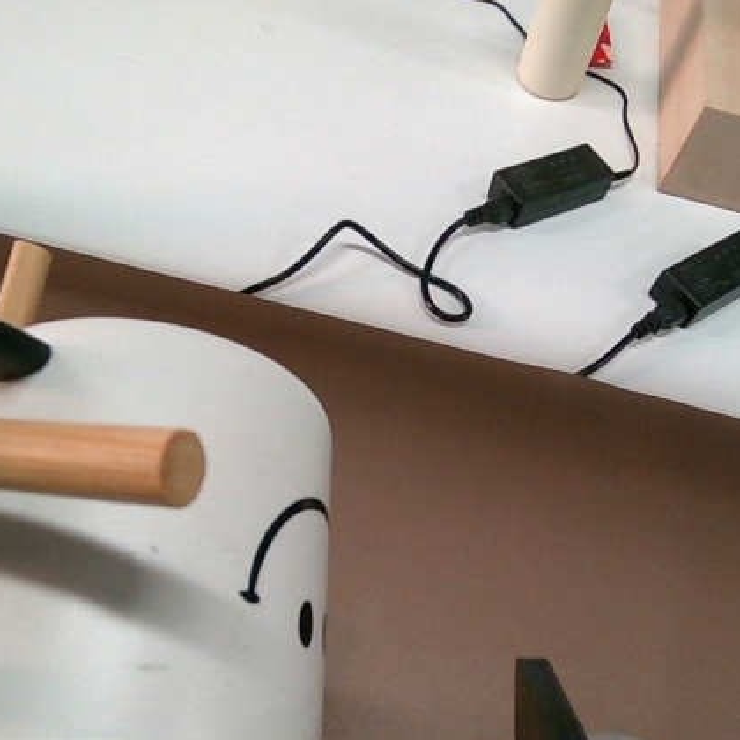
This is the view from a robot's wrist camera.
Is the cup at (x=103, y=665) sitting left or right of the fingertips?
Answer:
left
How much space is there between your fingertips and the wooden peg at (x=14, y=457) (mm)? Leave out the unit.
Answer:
105
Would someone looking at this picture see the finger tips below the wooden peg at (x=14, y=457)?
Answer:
yes
